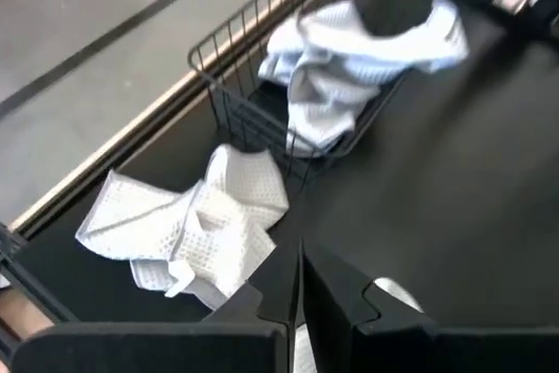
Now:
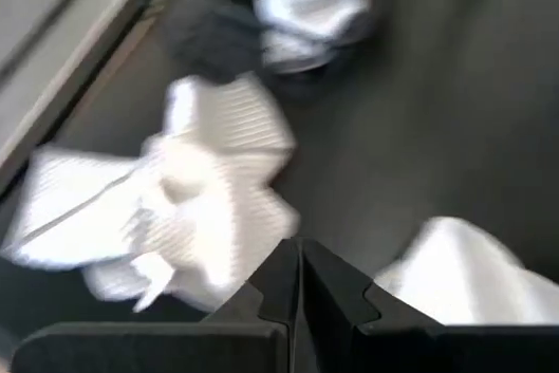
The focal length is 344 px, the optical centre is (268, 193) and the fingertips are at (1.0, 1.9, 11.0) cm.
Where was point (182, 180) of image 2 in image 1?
[211, 215]
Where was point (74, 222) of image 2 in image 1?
[129, 228]
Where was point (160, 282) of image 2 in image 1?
[183, 282]
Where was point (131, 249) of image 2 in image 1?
[167, 256]
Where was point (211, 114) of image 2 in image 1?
[237, 174]
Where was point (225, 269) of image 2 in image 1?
[231, 280]
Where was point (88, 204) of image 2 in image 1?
[140, 217]
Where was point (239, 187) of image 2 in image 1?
[249, 228]
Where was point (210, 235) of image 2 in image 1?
[226, 256]
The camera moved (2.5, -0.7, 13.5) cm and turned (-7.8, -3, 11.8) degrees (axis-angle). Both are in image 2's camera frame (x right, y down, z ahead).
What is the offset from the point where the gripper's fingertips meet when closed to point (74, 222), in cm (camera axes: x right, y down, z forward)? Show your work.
Match in image 1: (129, 228)
Lens distortion: small
With the camera's turn undone = (129, 228) rotated by (7.8, 3, -11.8) degrees = (156, 206)
Parallax in x = 156 - 74 = 82 px
Pixels from centre = 156 - 268 = -112 px
Depth = (focal length × move right - pixels from centre × move ahead) / parallax = (344 × 2.5 - (-112) × 13.5) / 82 = (860 - (-1512)) / 82 = 2372 / 82 = 28.9 cm
Right of the camera ≈ -16.5 cm
Down from the camera ≈ 2.5 cm
Offset = (right, down, depth) - fingertips = (-16.5, 2.5, 28.9) - (1.0, 1.9, 11.0) = (-17.5, 0.6, 17.9) cm
Would closing now pinch that exact spot? no
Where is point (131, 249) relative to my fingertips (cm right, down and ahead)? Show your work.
Match in image 1: (167, 256)
Lens distortion: small
With the camera's turn undone = (167, 256) rotated by (7.8, 3, -11.8) degrees = (198, 225)
Parallax in x = 198 - 131 = 67 px
Pixels from centre = 198 - 268 = -70 px
Depth = (focal length × move right - pixels from centre × move ahead) / parallax = (344 × 2.5 - (-70) × 13.5) / 67 = (860 - (-945)) / 67 = 1805 / 67 = 26.9 cm
Right of the camera = (x - centre x) × depth / focal length = (131 - 268) × 26.9 / 344 = -10.7 cm
Down from the camera = (y - centre y) × depth / focal length = (249 - 193) × 26.9 / 344 = 4.4 cm
Offset = (right, down, depth) - fingertips = (-10.7, 4.4, 26.9) - (1.0, 1.9, 11.0) = (-11.7, 2.5, 15.9) cm
Would closing now pinch that exact spot? no
